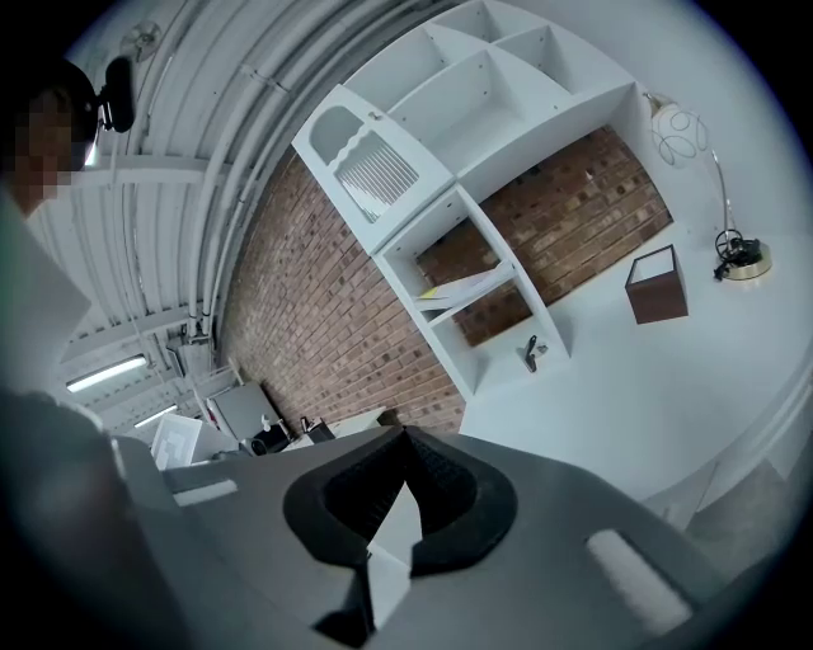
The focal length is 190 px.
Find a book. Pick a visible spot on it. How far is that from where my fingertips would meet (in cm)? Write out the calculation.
Where the fingertips would meet: at (394, 417), depth ≈ 10.7 cm
Book: at (447, 296), depth ≈ 47.2 cm
Forward = object depth − fingertip depth = 47.2 − 10.7 = 36.5 cm
Right of the fingertips ≈ 11.0 cm
Down from the fingertips ≈ -13.1 cm
Distance = √(forward² + right² + down²) = √(36.5² + 11.0² + (-13.1)²) = 40.3 cm
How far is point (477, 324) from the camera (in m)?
0.76
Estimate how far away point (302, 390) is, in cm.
147.0
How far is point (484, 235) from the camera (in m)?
0.56
